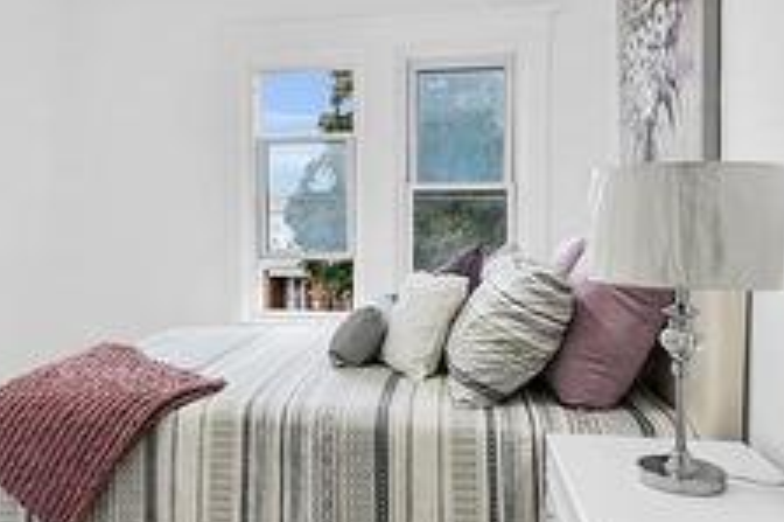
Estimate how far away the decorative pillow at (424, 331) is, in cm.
236.7
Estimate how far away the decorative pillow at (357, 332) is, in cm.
245.9
